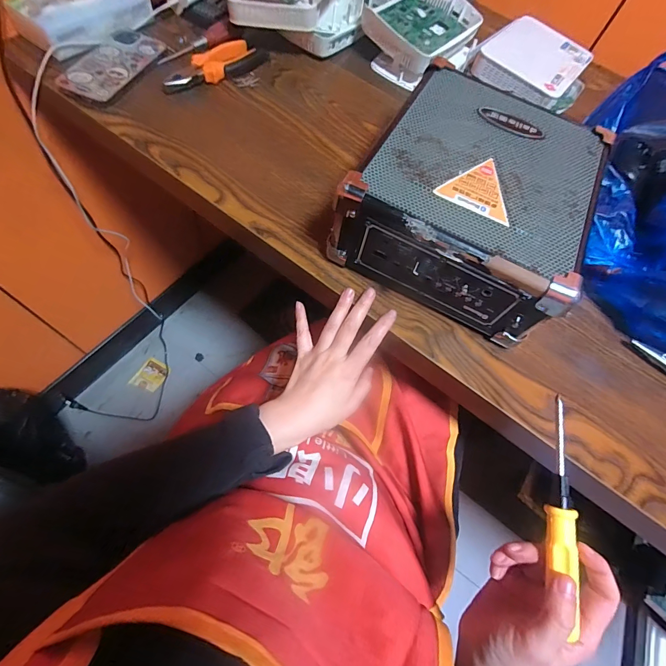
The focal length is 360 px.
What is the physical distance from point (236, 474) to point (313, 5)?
56.3cm

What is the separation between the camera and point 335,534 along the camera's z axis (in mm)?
269

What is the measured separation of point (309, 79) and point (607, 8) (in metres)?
0.557

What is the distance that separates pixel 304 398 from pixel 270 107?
38.0 centimetres

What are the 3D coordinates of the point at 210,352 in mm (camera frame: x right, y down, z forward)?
(-370, 58, 1081)

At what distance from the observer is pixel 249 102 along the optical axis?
0.465 meters

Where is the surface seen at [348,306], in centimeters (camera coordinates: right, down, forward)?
(1.6, -2.7, 36.2)

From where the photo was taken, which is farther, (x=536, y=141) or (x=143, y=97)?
(x=143, y=97)

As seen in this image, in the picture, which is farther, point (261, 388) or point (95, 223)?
point (95, 223)

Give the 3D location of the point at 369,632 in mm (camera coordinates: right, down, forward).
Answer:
(22, 179, 215)

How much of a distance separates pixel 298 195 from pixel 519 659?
44.8cm

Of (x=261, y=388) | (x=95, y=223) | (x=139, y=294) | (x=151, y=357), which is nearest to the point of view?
(x=261, y=388)

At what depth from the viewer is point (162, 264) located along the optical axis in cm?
96.4

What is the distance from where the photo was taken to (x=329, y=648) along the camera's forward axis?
0.197 meters

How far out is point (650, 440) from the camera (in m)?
0.343

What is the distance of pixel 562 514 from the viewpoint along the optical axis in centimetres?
25.3

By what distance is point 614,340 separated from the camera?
385mm

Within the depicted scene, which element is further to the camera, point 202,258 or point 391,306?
point 202,258

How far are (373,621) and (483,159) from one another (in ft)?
1.245

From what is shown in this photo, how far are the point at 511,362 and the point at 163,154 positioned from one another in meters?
0.445

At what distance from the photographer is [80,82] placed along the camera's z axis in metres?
0.417

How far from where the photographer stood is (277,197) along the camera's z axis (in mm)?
413

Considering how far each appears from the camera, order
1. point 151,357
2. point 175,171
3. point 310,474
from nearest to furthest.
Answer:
point 310,474
point 175,171
point 151,357
